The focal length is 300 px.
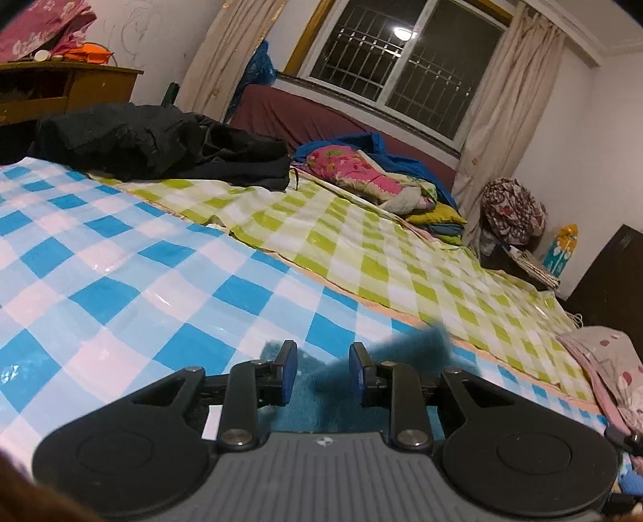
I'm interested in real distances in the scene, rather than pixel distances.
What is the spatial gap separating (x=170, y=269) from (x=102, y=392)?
0.171 meters

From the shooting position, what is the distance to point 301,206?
27.77 inches

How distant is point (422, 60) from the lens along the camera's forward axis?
171.8 cm

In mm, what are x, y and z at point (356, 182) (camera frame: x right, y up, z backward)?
(162, 502, -1488)

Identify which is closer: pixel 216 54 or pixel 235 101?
pixel 216 54

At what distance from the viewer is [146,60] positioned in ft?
4.064

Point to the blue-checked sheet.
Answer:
(121, 261)

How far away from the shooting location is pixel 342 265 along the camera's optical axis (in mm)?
511

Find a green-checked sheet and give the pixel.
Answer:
(362, 241)

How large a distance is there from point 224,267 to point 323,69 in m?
2.195

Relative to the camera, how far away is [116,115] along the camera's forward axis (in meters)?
0.409

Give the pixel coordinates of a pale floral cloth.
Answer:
[611,361]

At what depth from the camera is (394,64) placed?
1772 mm

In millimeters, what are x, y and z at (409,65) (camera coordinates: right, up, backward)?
(625, 1597, -1756)

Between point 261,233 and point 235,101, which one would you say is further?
point 235,101

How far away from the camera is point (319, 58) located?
1.841 meters

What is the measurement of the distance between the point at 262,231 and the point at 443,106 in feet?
6.807

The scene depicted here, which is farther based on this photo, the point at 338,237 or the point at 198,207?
the point at 338,237

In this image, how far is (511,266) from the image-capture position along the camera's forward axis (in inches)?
55.37

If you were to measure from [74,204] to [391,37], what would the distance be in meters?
2.361
